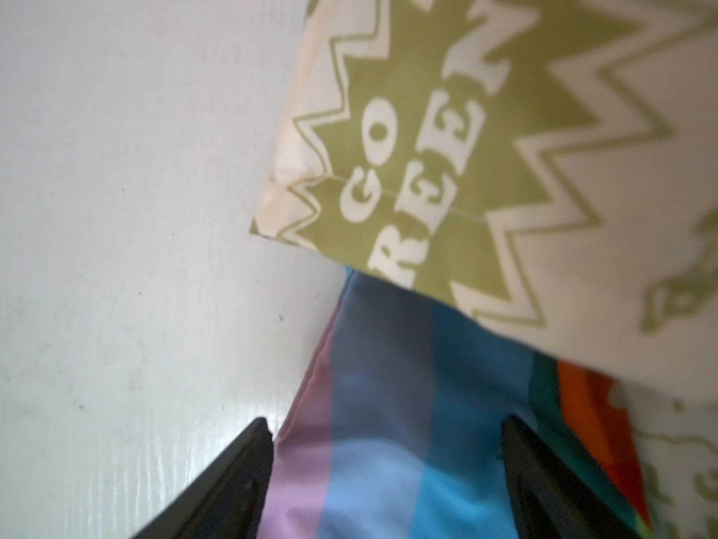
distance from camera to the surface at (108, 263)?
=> around 5.1 inches
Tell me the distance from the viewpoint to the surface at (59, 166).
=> around 5.2 inches
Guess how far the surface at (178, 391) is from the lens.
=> around 5.0 inches
